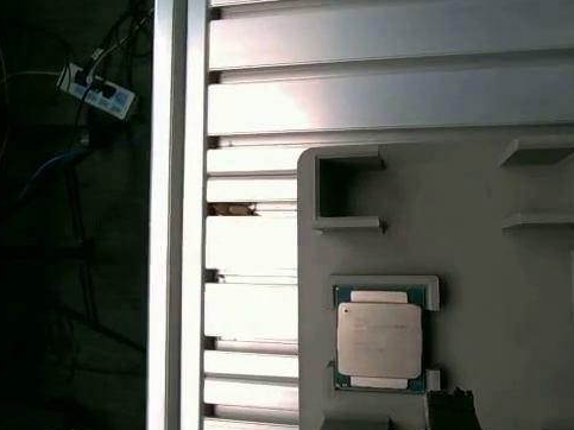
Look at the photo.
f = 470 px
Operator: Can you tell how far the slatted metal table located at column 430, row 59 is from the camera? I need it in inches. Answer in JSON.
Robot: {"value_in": 9.9}
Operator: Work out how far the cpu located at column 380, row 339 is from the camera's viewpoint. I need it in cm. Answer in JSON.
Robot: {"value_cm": 23.2}
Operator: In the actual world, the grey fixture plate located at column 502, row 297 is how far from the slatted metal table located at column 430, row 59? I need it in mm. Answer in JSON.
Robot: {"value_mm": 130}
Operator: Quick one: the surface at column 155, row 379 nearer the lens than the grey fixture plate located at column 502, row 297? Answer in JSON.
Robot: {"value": false}
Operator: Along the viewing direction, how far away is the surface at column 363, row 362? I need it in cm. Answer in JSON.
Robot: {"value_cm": 23.3}
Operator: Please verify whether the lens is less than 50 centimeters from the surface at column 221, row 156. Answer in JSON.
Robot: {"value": true}
